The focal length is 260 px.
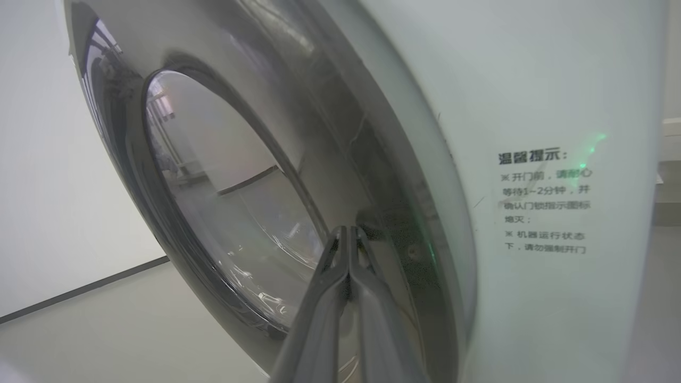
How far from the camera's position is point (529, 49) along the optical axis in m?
0.067

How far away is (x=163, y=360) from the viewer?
749mm

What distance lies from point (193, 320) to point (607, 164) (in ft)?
3.610

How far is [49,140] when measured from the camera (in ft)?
3.358

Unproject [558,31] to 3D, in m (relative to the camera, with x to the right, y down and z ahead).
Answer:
(0.055, -0.040, 0.062)

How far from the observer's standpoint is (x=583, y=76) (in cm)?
6.4

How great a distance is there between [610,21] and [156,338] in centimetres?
117.8

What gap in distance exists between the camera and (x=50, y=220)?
1.135 m

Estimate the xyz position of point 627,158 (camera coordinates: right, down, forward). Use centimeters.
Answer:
(8.0, -0.8, 6.8)

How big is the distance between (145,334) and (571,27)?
1230 millimetres

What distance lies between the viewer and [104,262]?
4.273 ft

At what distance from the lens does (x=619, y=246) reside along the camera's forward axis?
0.072 m

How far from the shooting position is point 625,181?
2.73 inches

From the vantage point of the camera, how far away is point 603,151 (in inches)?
2.77

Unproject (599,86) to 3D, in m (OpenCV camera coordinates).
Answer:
(0.068, -0.027, 0.065)
